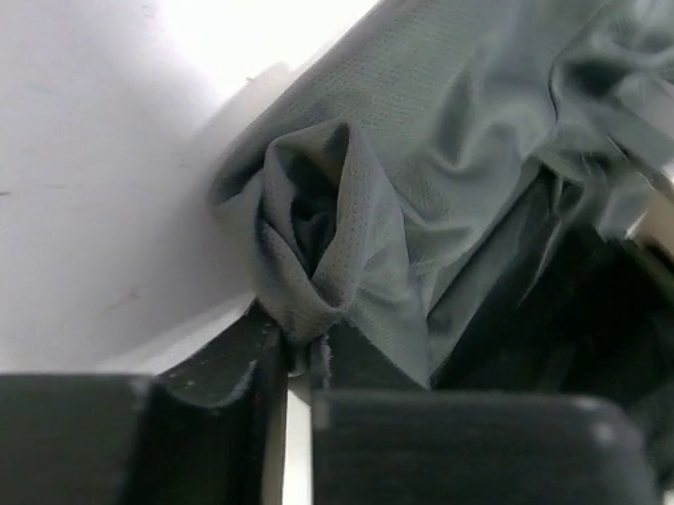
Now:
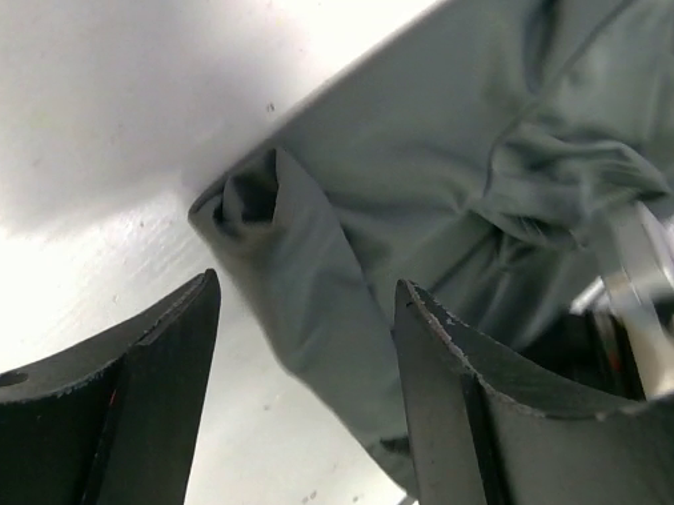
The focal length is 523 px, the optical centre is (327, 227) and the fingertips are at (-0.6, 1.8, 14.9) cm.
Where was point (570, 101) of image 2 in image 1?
[648, 0]
